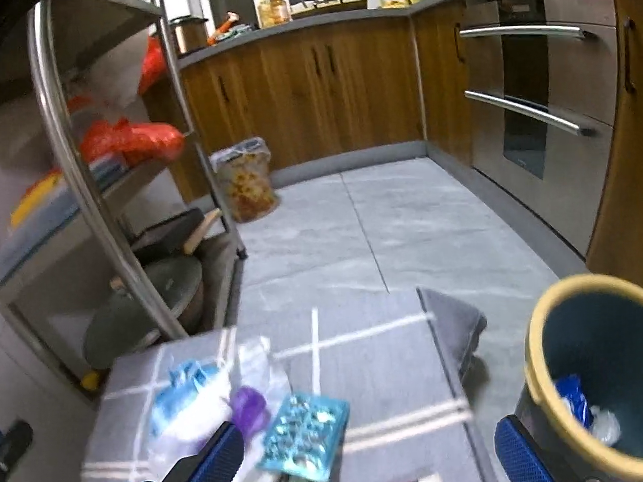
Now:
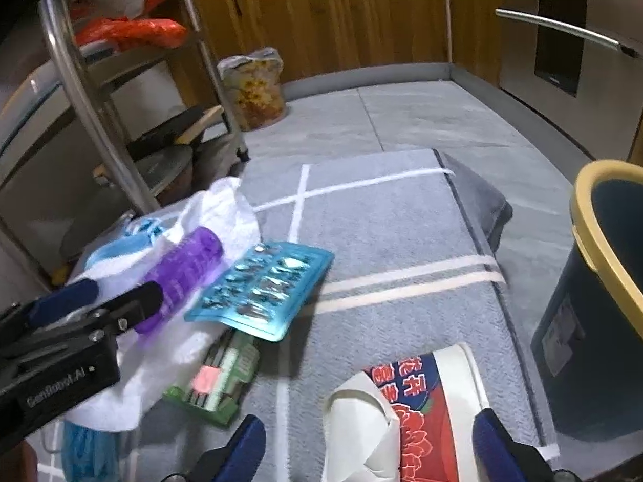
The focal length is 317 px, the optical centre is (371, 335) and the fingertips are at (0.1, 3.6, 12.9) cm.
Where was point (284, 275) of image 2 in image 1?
[319, 428]
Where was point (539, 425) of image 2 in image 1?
out of view
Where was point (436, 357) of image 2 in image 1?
out of view
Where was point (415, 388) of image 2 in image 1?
out of view
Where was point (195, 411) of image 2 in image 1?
out of view
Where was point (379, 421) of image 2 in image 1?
out of view
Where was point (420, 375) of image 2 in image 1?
out of view
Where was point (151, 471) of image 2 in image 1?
out of view
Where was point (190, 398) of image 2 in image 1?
out of view
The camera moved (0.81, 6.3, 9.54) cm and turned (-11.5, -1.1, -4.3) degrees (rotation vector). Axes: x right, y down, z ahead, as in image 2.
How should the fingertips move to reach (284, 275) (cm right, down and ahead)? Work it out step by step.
Same point in image 1: (319, 428)
Lens distortion: too large to triangulate
Estimated depth: about 19.2 cm
Right of the camera: about -5.5 cm
Down from the camera: about -3.8 cm
Offset = (right, down, depth) - fingertips = (-5.5, -3.8, 19.2) - (0.1, 3.6, 12.9) = (-5.6, -7.4, 6.3) cm
Would the fingertips close on that exact spot? no
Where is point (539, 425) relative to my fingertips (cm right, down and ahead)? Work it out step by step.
Same point in image 1: out of view, so can't triangulate
Estimated depth: about 14.2 cm
Right of the camera: about 8.7 cm
Down from the camera: about 4.7 cm
Offset = (right, down, depth) - fingertips = (8.7, 4.7, 14.2) - (0.1, 3.6, 12.9) = (8.6, 1.1, 1.3) cm
Would the fingertips close on that exact spot? no
